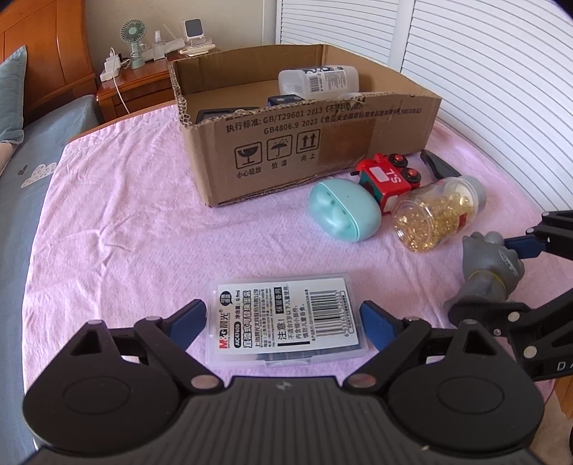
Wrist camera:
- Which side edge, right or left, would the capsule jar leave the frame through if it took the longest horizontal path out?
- left
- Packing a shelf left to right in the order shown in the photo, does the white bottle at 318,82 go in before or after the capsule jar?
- before
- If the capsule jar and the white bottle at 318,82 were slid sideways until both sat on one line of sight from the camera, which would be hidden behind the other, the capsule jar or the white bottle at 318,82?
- the white bottle
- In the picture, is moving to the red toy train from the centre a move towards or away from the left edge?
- away from
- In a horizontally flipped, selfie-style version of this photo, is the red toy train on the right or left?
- left
